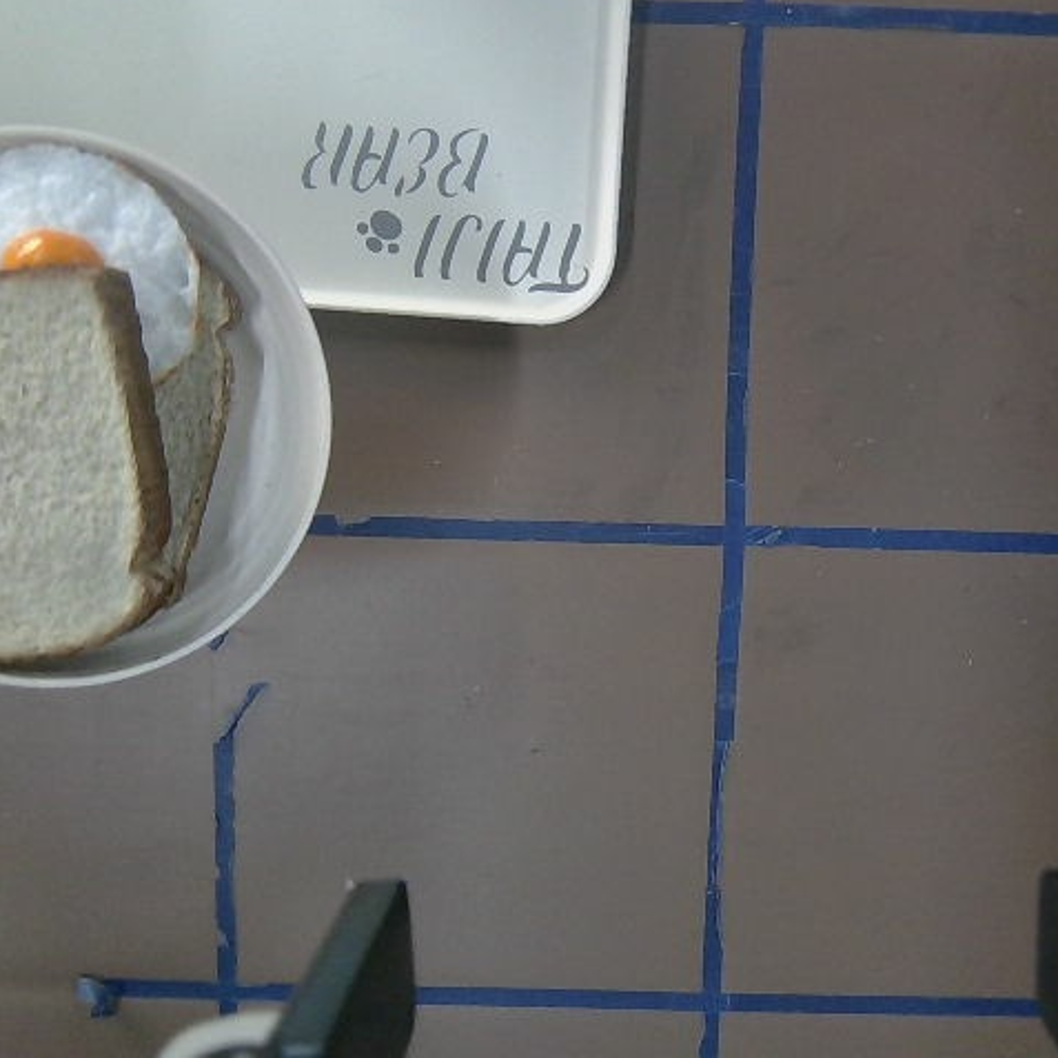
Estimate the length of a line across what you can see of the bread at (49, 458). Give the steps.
Real size ≈ 12.5 cm
Endpoints: (49, 269), (49, 657)
Size in pixels = 657 - 269 = 388 px
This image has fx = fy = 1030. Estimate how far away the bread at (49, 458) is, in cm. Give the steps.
Distance = focal length * real size / size in pixels = 1030 * 12.5 / 388 = 33.2 cm
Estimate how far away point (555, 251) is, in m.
0.477
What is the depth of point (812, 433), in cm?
49.2
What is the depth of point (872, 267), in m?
0.483
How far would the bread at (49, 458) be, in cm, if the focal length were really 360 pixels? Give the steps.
Distance = focal length * real size / size in pixels = 360 * 12.5 / 388 = 11.6 cm
